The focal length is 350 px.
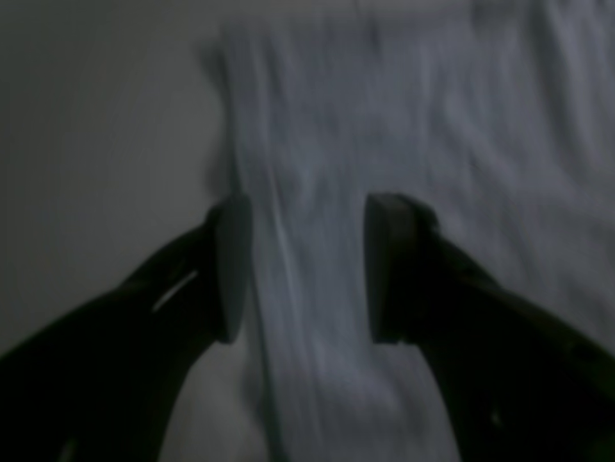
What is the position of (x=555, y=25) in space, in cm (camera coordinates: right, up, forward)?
(16.7, 13.8, 22.8)

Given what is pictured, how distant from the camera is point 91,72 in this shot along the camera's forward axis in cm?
23.4

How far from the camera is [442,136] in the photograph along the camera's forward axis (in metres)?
0.211

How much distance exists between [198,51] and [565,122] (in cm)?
24.0

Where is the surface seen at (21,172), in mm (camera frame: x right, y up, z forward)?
(-175, 36, 217)

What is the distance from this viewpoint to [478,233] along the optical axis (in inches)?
7.71

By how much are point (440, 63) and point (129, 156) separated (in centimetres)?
20.5

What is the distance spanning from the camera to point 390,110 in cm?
21.7

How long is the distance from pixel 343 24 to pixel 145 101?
0.460ft

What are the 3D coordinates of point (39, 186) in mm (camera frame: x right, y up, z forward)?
(-162, 27, 214)

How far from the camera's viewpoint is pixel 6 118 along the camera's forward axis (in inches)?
8.97

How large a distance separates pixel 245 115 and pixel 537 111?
183mm

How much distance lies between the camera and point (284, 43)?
23.1 centimetres

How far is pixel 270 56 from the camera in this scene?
23.0 centimetres

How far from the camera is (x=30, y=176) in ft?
0.710

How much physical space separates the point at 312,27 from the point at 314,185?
0.112 metres

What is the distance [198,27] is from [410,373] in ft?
0.831

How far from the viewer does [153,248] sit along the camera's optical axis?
201 mm
